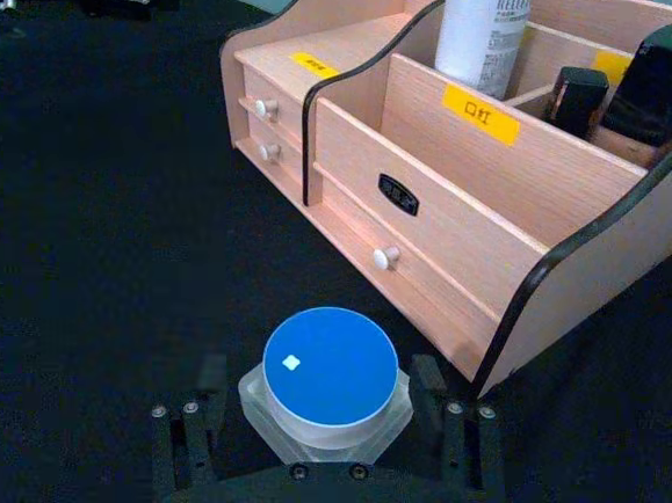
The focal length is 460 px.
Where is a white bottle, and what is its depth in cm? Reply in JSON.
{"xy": [491, 16], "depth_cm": 23.4}
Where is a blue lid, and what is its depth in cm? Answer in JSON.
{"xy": [331, 370], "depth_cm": 17.2}
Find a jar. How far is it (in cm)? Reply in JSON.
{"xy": [322, 416], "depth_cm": 15.9}
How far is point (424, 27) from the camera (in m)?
0.288
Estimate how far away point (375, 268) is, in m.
0.281
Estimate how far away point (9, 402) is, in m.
0.230
